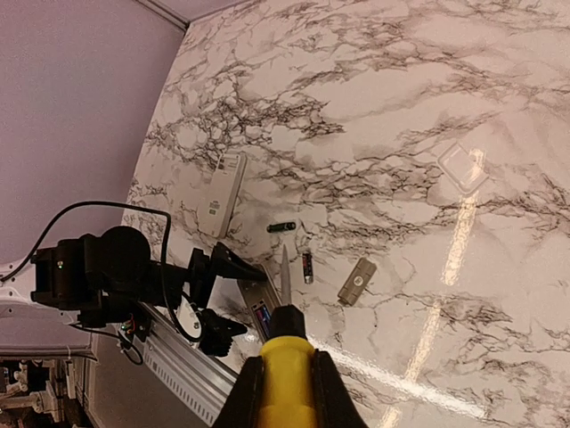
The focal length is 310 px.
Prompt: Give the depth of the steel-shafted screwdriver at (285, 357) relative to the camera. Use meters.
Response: around 0.086 meters

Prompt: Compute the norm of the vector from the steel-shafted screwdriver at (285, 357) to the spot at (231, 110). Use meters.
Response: around 0.516 meters

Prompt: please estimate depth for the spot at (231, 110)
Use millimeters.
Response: around 539 millimeters

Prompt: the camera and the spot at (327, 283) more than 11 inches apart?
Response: yes

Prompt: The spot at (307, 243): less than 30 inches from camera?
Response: yes

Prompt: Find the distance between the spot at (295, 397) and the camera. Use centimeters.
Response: around 7.2 centimeters

